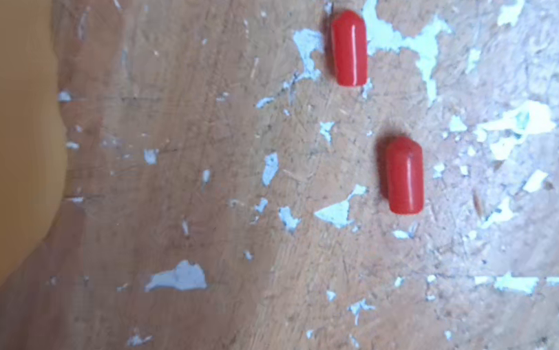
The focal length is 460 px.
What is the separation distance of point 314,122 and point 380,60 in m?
0.02

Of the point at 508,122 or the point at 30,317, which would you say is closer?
the point at 508,122

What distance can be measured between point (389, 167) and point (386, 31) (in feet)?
0.12

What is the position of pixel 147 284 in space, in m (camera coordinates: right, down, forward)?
(-0.039, 0.031, 0.149)

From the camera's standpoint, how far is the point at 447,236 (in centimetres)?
13.8

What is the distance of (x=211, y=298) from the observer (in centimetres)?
14.9

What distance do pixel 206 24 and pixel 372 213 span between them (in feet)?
0.22

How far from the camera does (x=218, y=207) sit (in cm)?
14.0

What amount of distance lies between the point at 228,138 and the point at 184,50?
2.5cm

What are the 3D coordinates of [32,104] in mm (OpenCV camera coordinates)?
(-65, -18, 135)

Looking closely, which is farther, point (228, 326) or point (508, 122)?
point (228, 326)

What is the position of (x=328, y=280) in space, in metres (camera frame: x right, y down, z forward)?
(0.016, 0.031, 0.144)

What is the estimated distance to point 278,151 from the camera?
0.13 m

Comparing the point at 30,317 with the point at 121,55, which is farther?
the point at 30,317

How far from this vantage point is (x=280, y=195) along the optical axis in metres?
0.14

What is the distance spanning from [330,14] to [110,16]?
0.06 m

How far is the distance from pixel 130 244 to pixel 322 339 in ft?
0.21

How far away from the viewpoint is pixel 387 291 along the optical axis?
14.4 centimetres

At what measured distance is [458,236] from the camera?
0.14 meters

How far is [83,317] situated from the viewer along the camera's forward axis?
0.15 m

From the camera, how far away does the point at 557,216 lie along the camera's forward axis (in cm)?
13.3
